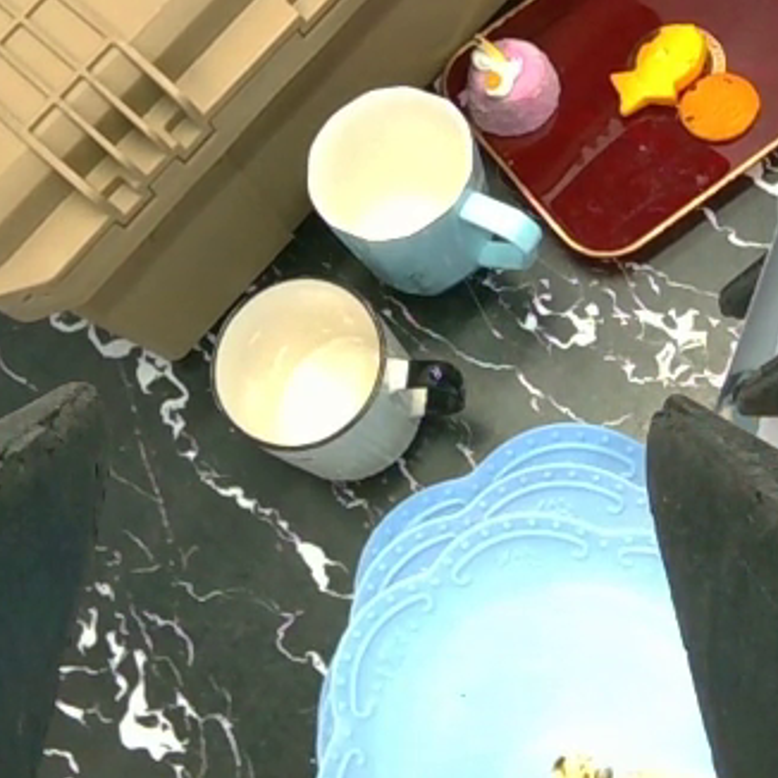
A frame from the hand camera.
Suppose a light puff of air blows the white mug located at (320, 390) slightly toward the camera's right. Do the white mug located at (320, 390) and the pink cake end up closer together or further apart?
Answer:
Closer together.
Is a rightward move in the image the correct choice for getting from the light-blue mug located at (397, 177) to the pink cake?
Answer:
Yes.
